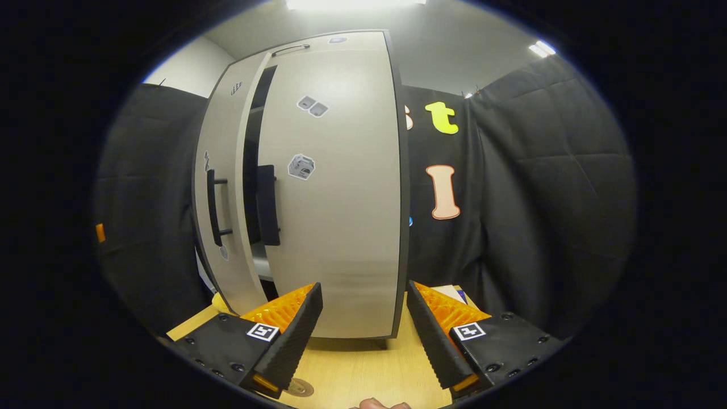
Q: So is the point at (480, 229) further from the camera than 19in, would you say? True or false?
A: true
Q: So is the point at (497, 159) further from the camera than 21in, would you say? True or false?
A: true
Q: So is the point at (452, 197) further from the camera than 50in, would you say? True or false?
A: false
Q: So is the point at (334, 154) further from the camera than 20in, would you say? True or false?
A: false
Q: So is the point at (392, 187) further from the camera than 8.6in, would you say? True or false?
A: true
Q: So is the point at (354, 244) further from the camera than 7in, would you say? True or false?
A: true
